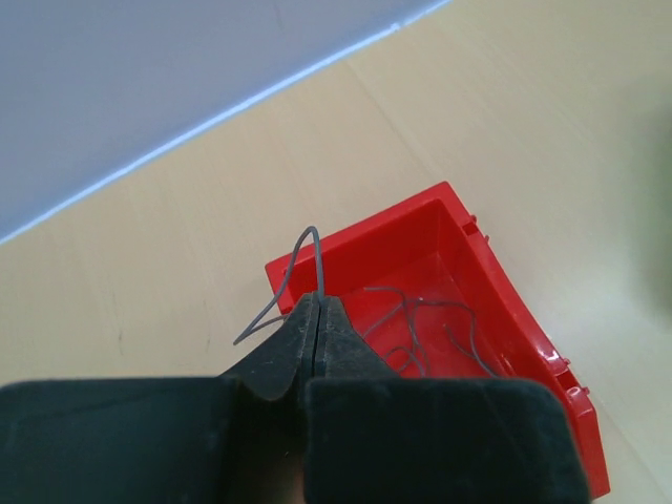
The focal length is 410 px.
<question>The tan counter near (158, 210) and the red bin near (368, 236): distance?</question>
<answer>Close to 22.9 centimetres.</answer>
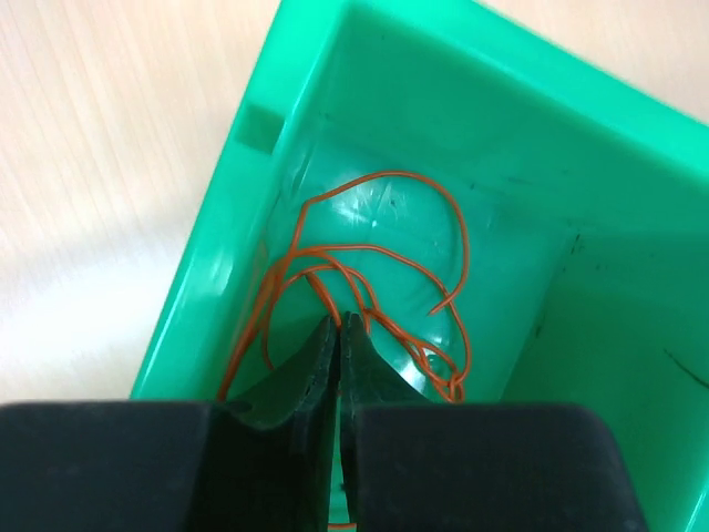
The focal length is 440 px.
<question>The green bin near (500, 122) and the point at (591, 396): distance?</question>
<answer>Close to 9.0 centimetres.</answer>
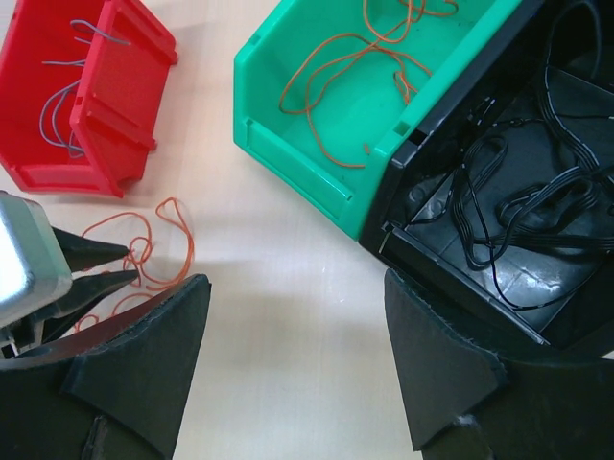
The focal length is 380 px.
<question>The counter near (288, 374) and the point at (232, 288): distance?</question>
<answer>Close to 7.6 centimetres.</answer>
